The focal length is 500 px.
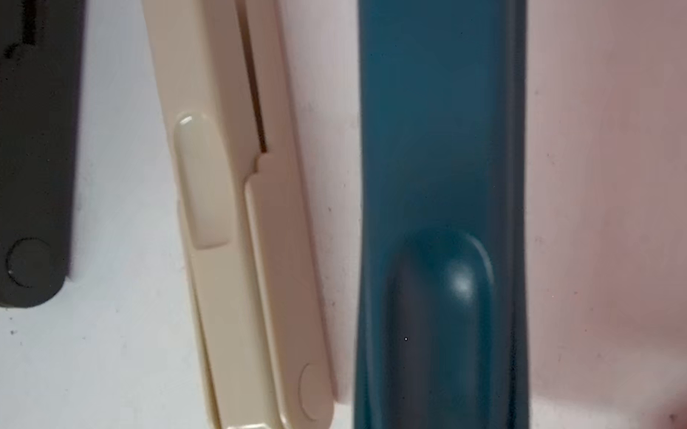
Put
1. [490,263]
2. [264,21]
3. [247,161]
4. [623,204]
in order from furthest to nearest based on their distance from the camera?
[264,21]
[247,161]
[623,204]
[490,263]

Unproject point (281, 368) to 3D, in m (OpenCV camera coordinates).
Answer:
(-0.017, 0.041, 0.146)

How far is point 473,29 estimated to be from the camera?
0.251 feet

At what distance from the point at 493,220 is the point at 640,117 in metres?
0.091

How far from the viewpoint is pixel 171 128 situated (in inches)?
6.22

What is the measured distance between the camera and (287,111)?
0.178 m

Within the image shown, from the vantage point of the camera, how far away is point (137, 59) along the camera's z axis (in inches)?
8.33

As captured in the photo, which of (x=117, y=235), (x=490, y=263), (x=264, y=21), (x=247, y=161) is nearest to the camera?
(x=490, y=263)

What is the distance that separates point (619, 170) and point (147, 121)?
0.166 m

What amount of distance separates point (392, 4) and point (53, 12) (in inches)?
6.69

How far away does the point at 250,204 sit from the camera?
0.151 metres

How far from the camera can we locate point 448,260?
75 millimetres

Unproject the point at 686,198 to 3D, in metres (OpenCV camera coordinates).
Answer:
(0.097, -0.005, 0.125)

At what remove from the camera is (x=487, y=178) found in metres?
0.074

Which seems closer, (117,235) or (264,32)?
(264,32)

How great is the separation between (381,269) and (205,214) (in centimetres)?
8.8

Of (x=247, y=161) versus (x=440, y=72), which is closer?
(x=440, y=72)

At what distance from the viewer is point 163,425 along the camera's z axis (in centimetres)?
19.6

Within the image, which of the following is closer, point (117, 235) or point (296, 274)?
point (296, 274)

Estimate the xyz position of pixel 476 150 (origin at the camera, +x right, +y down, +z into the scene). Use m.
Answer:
(0.020, -0.009, 0.075)

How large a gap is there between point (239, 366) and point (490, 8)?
0.366ft

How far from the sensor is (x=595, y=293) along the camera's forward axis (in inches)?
5.26

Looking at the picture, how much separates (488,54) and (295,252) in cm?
10.1
